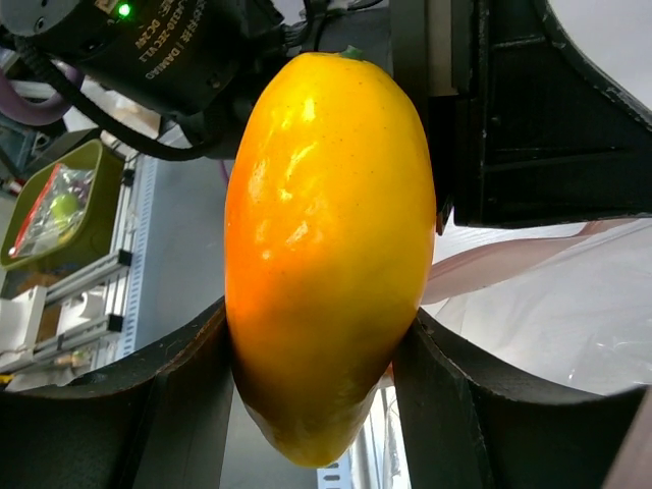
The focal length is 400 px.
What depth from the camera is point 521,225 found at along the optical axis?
0.480 ft

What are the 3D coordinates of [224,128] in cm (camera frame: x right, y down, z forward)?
(-4.3, -5.1, 16.9)

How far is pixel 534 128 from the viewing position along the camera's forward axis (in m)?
0.134

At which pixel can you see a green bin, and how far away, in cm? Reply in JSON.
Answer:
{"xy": [71, 209], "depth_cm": 91.3}

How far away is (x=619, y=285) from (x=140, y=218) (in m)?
0.749

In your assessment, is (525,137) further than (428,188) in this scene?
Yes

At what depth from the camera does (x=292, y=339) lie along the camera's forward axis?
0.094 metres

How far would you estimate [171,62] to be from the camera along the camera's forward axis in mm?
124

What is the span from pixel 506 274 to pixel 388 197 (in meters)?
0.307

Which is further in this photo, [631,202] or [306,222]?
[631,202]

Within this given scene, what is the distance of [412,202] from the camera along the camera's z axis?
0.089m

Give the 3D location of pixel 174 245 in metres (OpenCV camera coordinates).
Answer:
(-0.253, -0.005, 0.667)

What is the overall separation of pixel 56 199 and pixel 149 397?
3.503ft

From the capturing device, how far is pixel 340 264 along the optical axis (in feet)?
0.276

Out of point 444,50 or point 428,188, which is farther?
point 444,50

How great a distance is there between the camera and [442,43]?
11.8 centimetres

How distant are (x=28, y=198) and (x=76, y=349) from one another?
1.995 ft

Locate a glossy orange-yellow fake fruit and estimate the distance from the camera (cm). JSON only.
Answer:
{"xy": [326, 255], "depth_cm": 8.3}

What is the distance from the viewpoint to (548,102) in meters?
0.129
